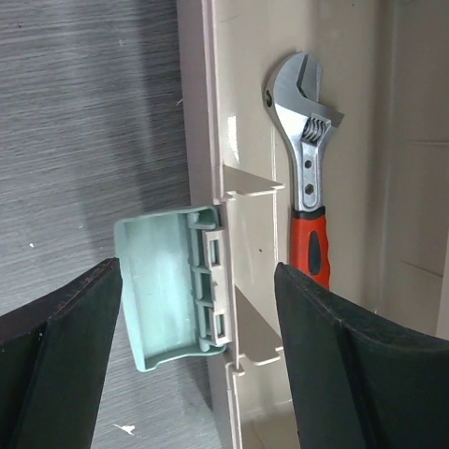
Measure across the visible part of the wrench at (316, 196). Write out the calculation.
Real span ~ 19.0 cm
Edge pixels: (294, 53), (329, 276)
Apparent span = sqrt((329 - 294)**2 + (276 - 53)**2) = 226 px
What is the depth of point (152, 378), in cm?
32.2
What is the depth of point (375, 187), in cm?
32.9
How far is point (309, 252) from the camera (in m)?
0.312
